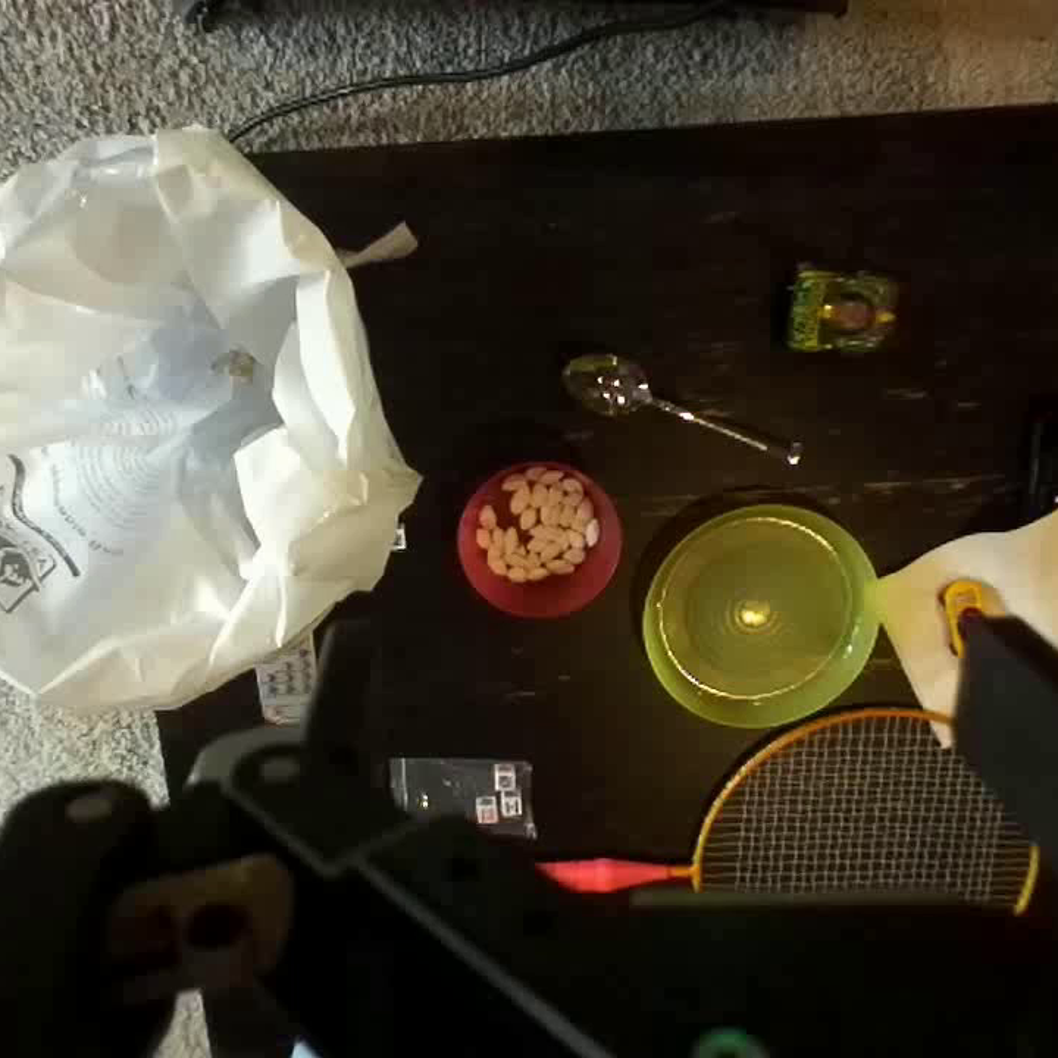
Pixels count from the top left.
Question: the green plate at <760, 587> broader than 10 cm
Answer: yes

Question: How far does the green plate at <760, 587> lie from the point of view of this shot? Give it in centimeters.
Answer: around 84.9 cm

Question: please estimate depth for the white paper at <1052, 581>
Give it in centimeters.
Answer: around 84.7 cm

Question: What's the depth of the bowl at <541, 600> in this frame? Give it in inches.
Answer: around 33.5 in

